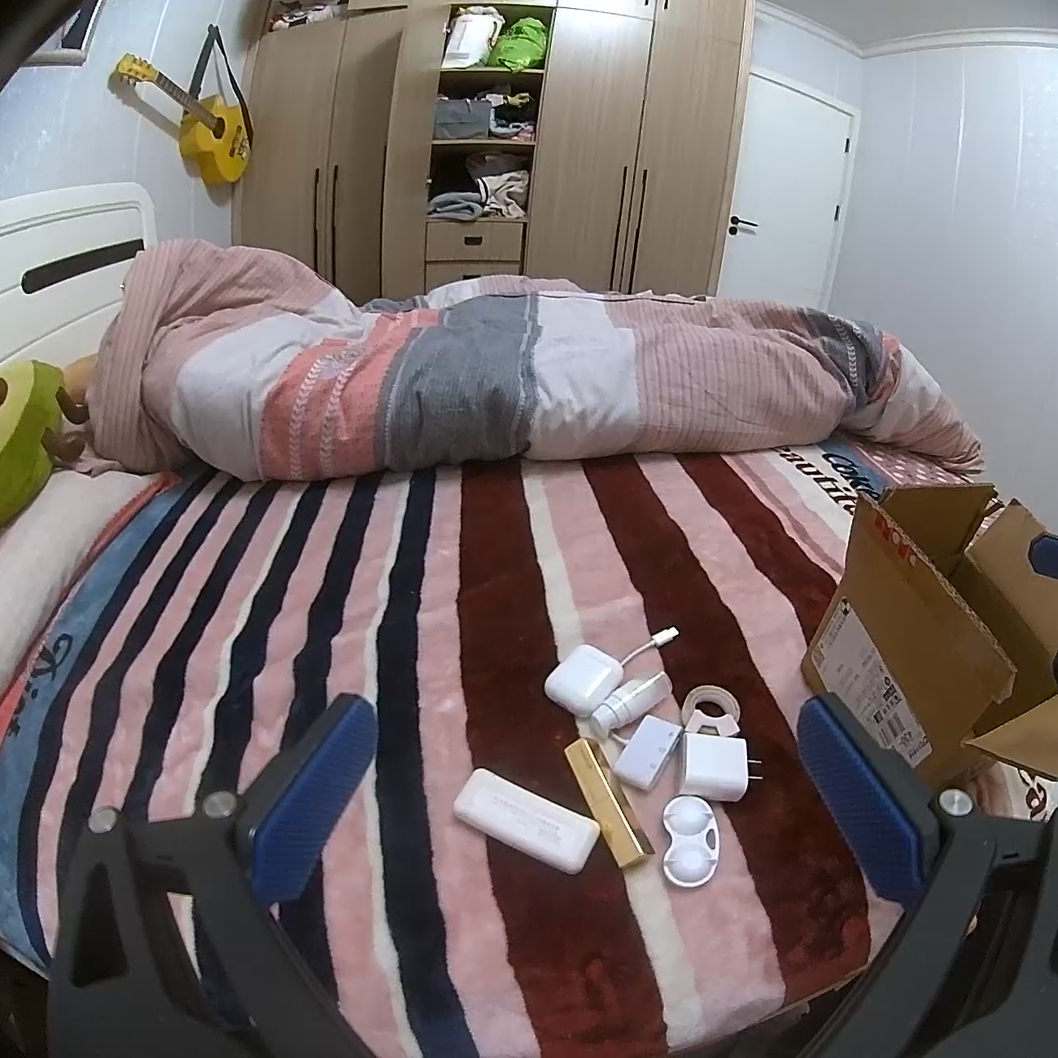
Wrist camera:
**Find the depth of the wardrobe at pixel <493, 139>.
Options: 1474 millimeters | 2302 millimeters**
1474 millimeters

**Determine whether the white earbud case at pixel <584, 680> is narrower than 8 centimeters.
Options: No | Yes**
Yes

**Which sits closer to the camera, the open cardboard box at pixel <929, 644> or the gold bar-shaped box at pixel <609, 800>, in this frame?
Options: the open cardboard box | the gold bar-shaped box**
the open cardboard box

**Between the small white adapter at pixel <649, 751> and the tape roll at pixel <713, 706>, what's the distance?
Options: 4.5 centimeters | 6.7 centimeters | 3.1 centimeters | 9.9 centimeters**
6.7 centimeters

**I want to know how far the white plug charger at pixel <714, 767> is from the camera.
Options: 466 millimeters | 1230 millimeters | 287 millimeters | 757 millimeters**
287 millimeters

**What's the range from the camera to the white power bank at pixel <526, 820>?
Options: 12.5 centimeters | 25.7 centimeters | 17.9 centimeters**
25.7 centimeters

